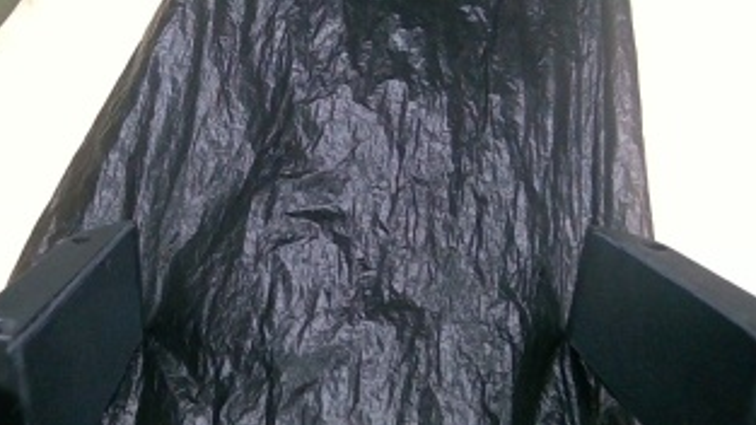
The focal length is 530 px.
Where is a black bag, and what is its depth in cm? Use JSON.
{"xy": [361, 220], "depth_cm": 9.8}
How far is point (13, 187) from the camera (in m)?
0.12
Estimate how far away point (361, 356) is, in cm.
8.7
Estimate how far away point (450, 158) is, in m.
0.10
